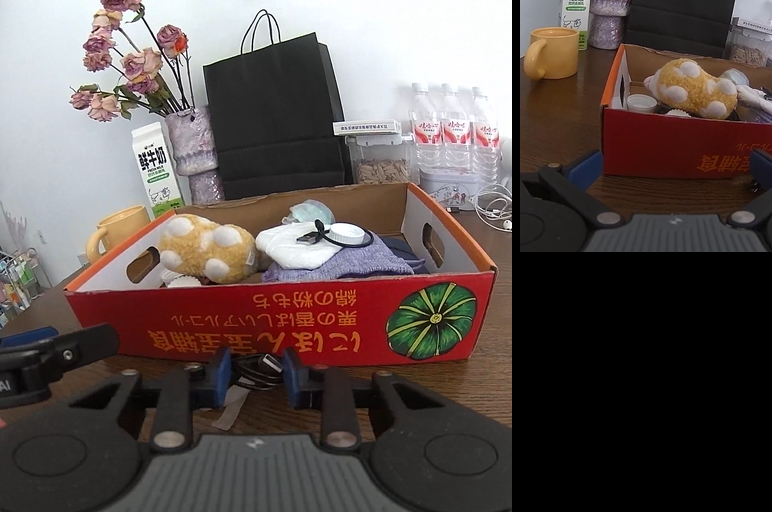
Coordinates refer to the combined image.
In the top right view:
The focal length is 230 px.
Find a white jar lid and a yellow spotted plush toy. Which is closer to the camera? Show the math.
White jar lid: at (642, 102), depth ≈ 30.9 cm
Yellow spotted plush toy: at (693, 89), depth ≈ 25.9 cm
Compare the depths: 25.9 < 30.9
Closer: yellow spotted plush toy
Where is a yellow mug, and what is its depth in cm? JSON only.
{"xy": [555, 52], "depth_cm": 34.0}
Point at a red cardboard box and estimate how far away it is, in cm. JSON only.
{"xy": [709, 144], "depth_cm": 19.2}
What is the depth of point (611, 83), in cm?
20.8
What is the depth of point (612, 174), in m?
0.20
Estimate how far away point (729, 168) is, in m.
0.21
